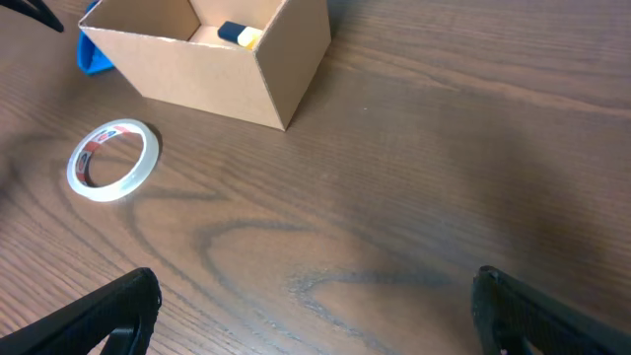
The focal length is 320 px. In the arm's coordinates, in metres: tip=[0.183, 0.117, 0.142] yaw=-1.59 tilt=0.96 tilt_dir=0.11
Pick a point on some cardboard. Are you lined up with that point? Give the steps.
Cardboard: pixel (189, 69)
Where the gripper would land, going straight down: (349, 332)
Offset right in the picture ≈ -0.127 m
Offset up in the picture ≈ 0.205 m
Picture right, in the arm's axes = (cos(yaw), sin(yaw)) = (cos(-1.59), sin(-1.59)) = (-0.019, -1.000)
Picture up, in the arm's axes = (-sin(yaw), cos(yaw)) = (1.000, -0.019)
Move = offset right × picture right + offset up × picture up = -0.127 × (-0.019, -1.000) + 0.205 × (1.000, -0.019) = (0.207, 0.123) m
Goal = tip + move = (0.183, 0.117) + (0.207, 0.123) = (0.390, 0.240) m
Length of the move = √(0.207² + 0.123²) = 0.241 m
Lined up (within 0.02 m)? 0.241 ≥ 0.02, so no
